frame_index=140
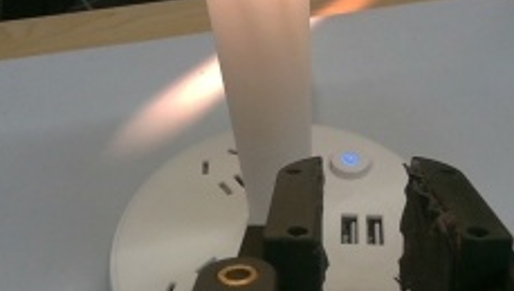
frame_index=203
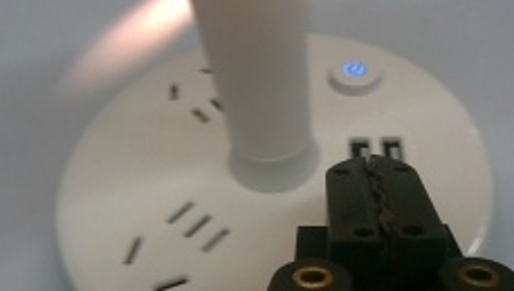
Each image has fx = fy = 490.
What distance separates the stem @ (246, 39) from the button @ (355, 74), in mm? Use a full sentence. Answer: Taking depth into account, the stem @ (246, 39) and the button @ (355, 74) are 60 mm apart.
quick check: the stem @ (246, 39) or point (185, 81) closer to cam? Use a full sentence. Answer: Measured from the camera, the closer of the stem @ (246, 39) and point (185, 81) is the stem @ (246, 39).
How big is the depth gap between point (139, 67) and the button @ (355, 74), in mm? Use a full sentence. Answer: The depth of point (139, 67) exceeds that of the button @ (355, 74) by 70 mm.
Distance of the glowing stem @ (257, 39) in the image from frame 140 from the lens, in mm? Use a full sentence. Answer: The depth of the glowing stem @ (257, 39) in the image from frame 140 is 110 mm.
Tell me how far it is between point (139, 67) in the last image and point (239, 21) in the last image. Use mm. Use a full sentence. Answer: The Euclidean distance from point (139, 67) in the last image to point (239, 21) in the last image measures 132 mm.
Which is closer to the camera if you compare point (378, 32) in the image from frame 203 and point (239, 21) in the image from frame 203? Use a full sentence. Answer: Of point (378, 32) in the image from frame 203 and point (239, 21) in the image from frame 203, the lower depth value goes to point (239, 21) in the image from frame 203.
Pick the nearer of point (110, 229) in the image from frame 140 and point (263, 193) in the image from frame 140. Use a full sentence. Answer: Of point (110, 229) in the image from frame 140 and point (263, 193) in the image from frame 140, the one in front from the camera's view is point (263, 193) in the image from frame 140.
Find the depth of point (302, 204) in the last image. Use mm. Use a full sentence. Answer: Relative to the camera, point (302, 204) in the last image sits at a depth of 121 mm.
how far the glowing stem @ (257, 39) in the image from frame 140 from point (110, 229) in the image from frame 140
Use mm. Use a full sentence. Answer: distance from the glowing stem @ (257, 39) in the image from frame 140 to point (110, 229) in the image from frame 140 is roughly 135 mm
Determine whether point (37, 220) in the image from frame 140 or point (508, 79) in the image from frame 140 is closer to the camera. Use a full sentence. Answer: Looking at point (37, 220) in the image from frame 140 and point (508, 79) in the image from frame 140, the camera sits closer to point (37, 220) in the image from frame 140.
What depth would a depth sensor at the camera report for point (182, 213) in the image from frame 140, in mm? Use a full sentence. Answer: The distance from the camera to point (182, 213) in the image from frame 140 is 176 mm.
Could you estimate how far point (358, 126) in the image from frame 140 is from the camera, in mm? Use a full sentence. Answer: The range from the camera to point (358, 126) in the image from frame 140 is 250 mm.
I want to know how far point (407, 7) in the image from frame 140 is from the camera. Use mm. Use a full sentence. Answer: Point (407, 7) in the image from frame 140 is at a depth of 339 mm.
